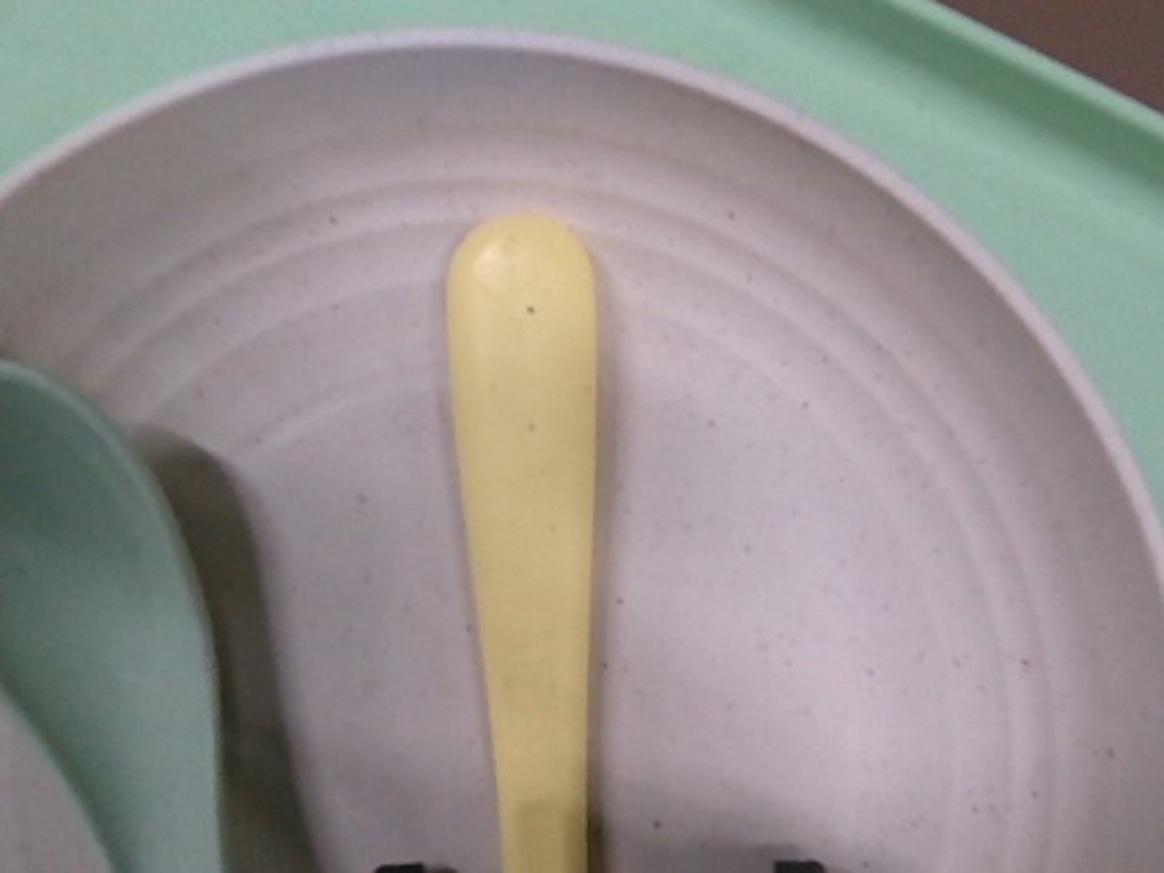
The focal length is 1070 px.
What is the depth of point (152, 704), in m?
0.14
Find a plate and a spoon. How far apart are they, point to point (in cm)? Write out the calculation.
Plate: pixel (899, 662), depth ~ 15.9 cm
Spoon: pixel (26, 520), depth ~ 14.6 cm
Offset in the image plane ~ 12.5 cm
Depth offset = 15.9 - 14.6 = 1.3 cm
Total distance = sqrt(offset in the image plane**2 + depth offset**2) = sqrt(12.5**2 + 1.3**2) = 12.6 cm
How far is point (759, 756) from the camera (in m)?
0.16
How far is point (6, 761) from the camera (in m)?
0.16
